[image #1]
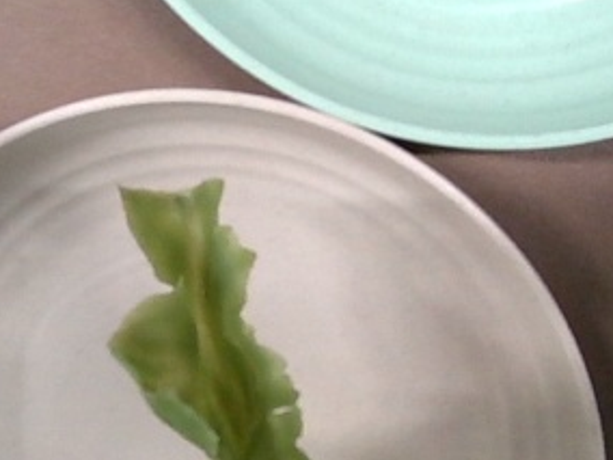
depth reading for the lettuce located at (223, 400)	12.3 centimetres
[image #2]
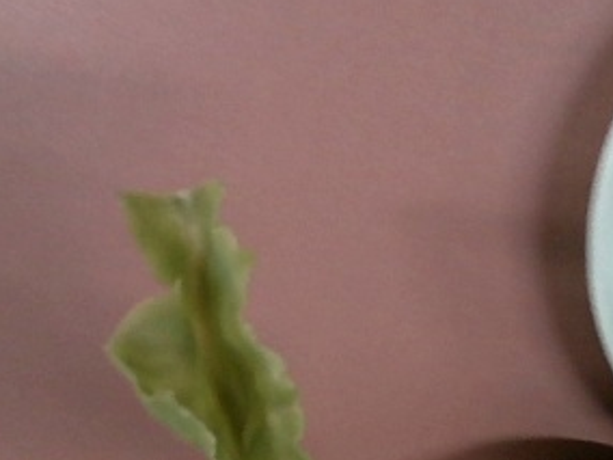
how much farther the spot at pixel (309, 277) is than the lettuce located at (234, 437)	16.2 centimetres
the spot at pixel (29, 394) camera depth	31.6 centimetres
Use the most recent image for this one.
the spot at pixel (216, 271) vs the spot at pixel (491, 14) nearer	the spot at pixel (216, 271)
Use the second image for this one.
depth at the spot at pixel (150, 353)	13.6 centimetres
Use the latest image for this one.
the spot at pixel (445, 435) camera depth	30.0 centimetres
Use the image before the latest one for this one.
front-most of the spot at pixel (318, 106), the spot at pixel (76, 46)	the spot at pixel (318, 106)
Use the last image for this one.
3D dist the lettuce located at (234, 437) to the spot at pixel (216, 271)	2.7 centimetres
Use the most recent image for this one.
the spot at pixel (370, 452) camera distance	30.4 centimetres
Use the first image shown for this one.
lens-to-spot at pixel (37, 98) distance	21.9 centimetres
